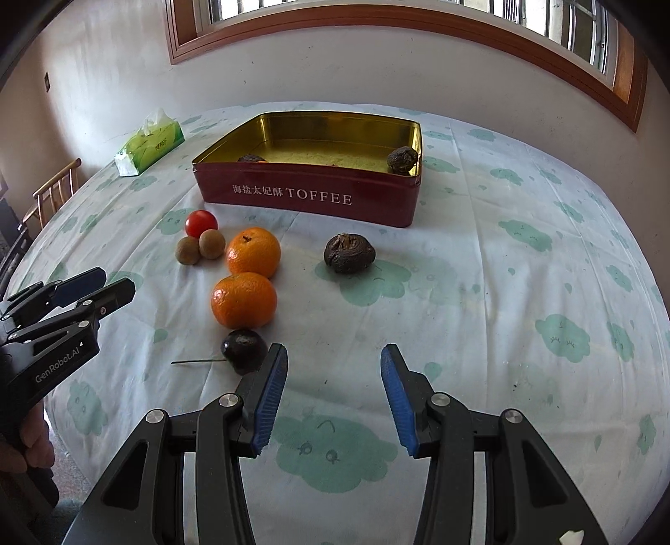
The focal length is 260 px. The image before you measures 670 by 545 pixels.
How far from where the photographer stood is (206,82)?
2.000 ft

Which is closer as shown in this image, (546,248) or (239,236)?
(239,236)

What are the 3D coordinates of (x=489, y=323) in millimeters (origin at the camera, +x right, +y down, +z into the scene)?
(112, 28, 161)

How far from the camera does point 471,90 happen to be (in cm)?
44.1

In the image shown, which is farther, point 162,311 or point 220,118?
point 220,118

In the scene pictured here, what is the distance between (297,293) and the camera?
183 millimetres

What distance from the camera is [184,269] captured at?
7.86 inches

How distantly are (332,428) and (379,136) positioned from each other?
13.75 inches

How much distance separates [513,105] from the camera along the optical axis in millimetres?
418

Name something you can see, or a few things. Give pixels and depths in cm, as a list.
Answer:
- stem (199,360): 15.0 cm
- red tomato (201,223): 20.2 cm
- red toffee tin (310,201): 22.7 cm
- green tissue box (149,144): 33.9 cm
- dark wrinkled fruit (349,253): 17.9 cm

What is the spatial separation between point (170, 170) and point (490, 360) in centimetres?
48.6

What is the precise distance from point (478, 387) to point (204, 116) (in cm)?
80.0

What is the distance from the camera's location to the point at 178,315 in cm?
17.2

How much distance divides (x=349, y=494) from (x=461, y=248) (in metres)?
0.20

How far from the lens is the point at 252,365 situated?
0.14 m

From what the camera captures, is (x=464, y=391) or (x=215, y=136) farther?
(x=215, y=136)

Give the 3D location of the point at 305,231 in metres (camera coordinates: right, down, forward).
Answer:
(-0.025, -0.047, 0.222)

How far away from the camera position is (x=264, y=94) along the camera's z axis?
621 millimetres
